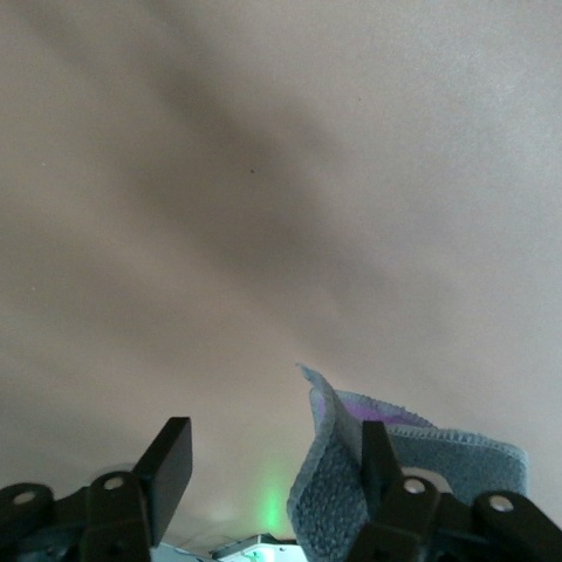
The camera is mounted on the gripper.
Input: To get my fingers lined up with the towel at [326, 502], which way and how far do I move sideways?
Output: Right: 0.018 m.
